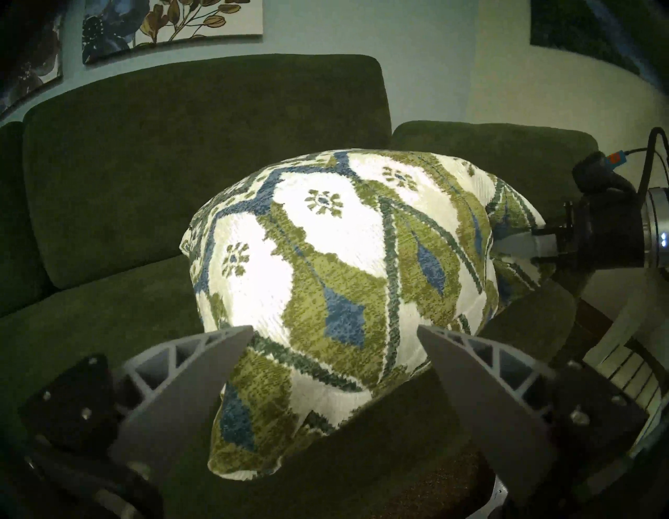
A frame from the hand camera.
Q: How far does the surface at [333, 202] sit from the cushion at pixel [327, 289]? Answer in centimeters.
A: ~7.9 cm
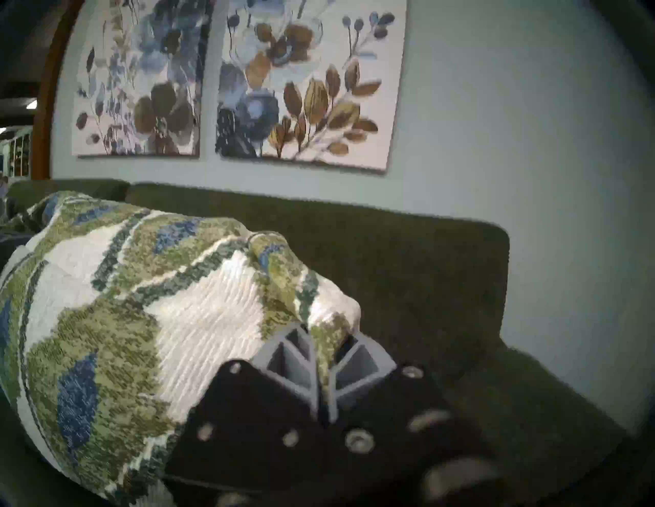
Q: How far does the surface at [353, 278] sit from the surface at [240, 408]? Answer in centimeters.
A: ~45.2 cm
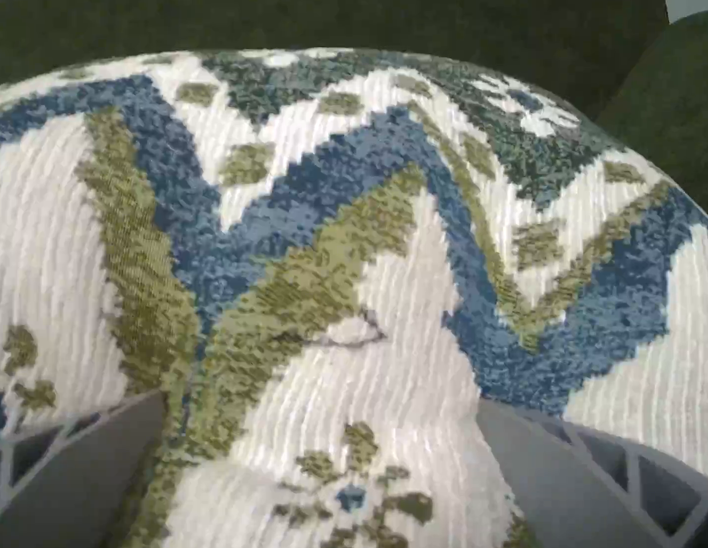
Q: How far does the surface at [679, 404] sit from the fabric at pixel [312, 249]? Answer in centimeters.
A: ~8.5 cm
